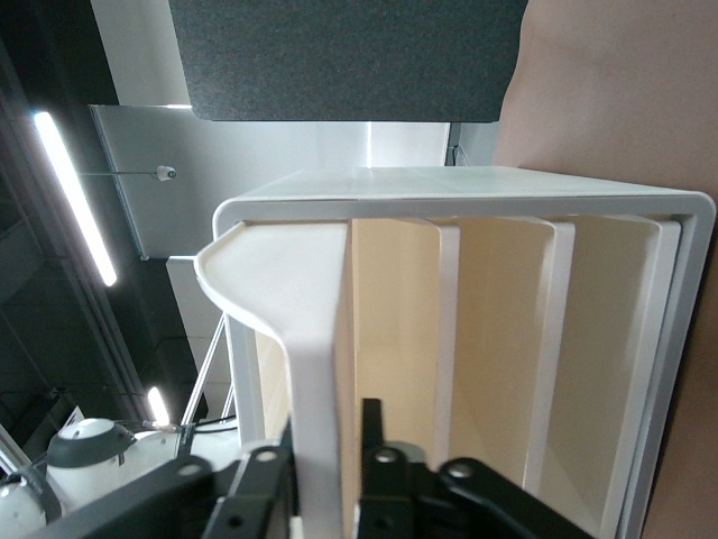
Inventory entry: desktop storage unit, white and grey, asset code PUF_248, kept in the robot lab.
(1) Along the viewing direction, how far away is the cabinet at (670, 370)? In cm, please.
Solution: 28.2
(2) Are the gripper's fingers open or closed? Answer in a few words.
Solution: Partly open
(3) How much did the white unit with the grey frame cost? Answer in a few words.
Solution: Can't tell from the photo
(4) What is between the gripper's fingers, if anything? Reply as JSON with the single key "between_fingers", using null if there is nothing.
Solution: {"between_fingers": "front edge of a white drawer"}
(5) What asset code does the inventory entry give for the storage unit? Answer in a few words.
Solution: PUF_248
